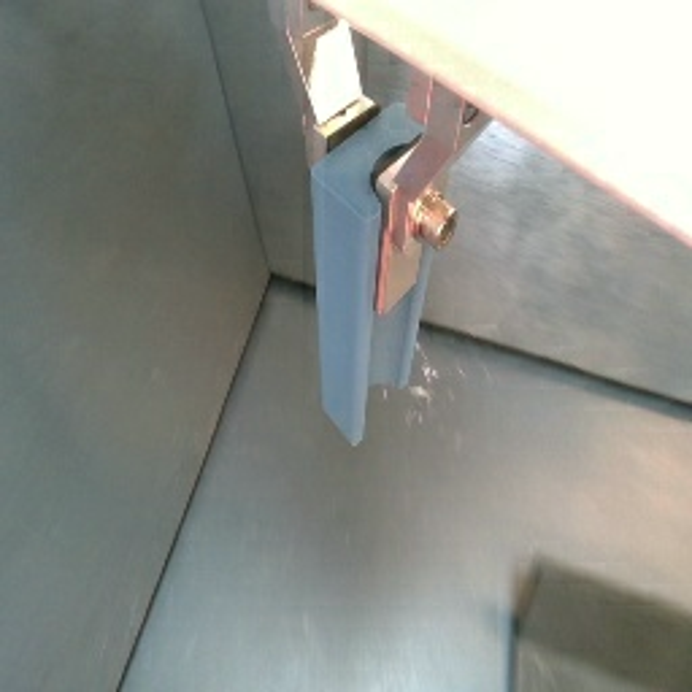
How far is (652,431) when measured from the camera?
0.30m

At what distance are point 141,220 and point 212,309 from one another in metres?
0.06

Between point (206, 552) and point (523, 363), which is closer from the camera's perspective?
point (206, 552)

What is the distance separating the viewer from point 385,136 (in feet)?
0.43

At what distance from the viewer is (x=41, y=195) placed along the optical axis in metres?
0.22

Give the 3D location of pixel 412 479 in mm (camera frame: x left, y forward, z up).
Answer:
(-49, 281, -65)

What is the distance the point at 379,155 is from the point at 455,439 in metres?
0.20

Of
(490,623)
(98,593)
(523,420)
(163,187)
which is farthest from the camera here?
(523,420)

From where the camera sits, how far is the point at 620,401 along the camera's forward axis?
307mm

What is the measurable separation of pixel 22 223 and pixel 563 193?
1.078ft

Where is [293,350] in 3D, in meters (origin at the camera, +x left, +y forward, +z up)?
(0.034, 0.320, -0.001)

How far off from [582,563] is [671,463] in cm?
9.2

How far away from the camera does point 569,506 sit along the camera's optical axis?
0.28 metres

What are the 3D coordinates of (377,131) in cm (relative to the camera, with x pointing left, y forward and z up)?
(-1.2, 13.4, 5.2)

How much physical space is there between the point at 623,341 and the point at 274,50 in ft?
0.98

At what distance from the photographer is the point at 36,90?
0.744 ft

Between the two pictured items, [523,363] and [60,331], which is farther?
[523,363]

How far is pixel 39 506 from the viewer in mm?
207

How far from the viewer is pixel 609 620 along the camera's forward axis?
8.81 inches

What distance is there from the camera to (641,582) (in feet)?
0.84

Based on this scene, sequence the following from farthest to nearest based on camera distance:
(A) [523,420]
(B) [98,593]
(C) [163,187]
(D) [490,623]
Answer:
(A) [523,420] → (C) [163,187] → (D) [490,623] → (B) [98,593]

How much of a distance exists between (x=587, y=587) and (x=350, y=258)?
0.640ft

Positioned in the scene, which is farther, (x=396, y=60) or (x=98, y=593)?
(x=396, y=60)
